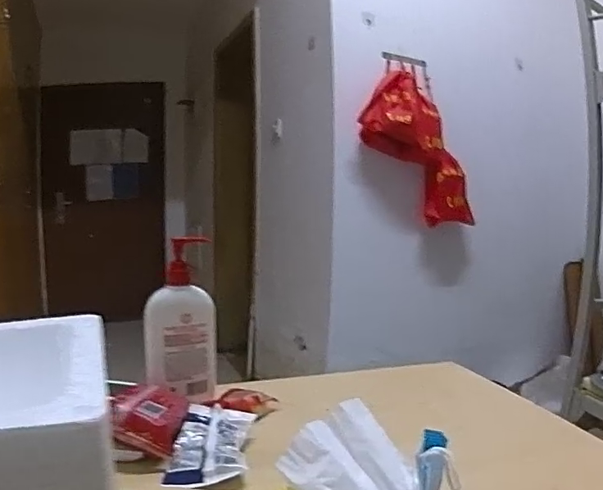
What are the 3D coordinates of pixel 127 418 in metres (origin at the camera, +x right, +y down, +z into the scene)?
(-0.155, 0.152, 0.412)

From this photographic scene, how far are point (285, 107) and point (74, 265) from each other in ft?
8.435

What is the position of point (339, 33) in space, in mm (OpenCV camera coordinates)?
(163, -804, 1784)

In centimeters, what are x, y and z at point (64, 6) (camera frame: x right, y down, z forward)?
(-166.2, -194.1, 327.0)

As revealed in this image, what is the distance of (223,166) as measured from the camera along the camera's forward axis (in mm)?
3161

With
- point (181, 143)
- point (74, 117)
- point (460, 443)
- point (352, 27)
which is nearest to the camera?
point (460, 443)

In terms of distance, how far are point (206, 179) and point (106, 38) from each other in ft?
5.595

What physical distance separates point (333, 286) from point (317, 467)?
154.2cm

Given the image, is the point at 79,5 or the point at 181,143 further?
the point at 181,143

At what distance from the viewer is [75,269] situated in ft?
12.785

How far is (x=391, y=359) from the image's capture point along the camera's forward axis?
1.972m

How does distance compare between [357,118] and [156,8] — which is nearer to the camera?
[357,118]

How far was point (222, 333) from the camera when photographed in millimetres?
3261

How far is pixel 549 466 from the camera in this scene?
44.8 centimetres

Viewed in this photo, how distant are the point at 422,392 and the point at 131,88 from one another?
157.24 inches

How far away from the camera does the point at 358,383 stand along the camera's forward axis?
0.676 meters

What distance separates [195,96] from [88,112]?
930 millimetres

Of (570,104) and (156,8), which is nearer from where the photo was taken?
(570,104)

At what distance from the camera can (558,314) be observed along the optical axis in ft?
7.809

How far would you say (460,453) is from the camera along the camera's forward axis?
47.6 cm

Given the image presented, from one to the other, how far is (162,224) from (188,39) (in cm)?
162.4

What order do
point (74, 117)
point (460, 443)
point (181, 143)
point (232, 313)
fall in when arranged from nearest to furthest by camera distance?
1. point (460, 443)
2. point (232, 313)
3. point (74, 117)
4. point (181, 143)

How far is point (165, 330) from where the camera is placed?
52.6 cm
